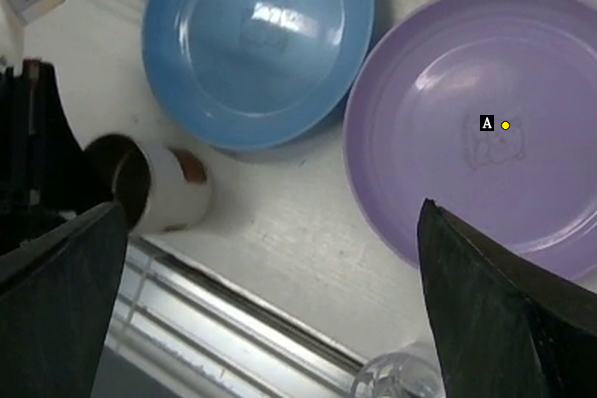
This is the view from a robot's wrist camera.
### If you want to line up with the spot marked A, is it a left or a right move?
Right.

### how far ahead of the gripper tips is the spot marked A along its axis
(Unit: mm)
185 millimetres.

